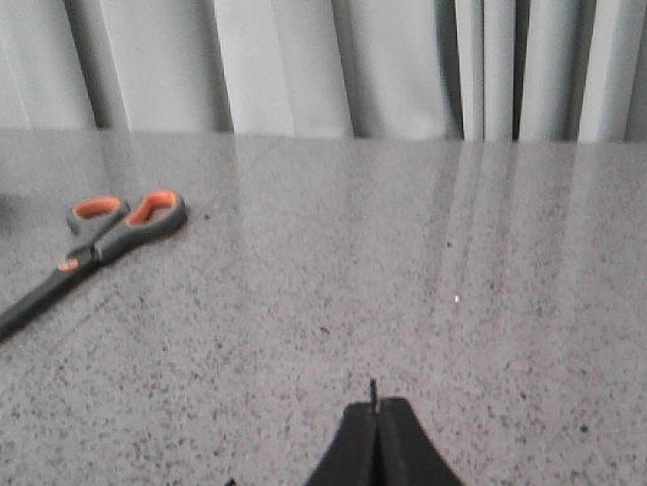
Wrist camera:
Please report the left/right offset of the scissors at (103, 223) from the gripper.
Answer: 17.6 centimeters left
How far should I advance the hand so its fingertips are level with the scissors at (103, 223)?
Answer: ~28.2 centimeters
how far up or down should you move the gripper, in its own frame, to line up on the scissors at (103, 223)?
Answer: 3.1 centimeters down
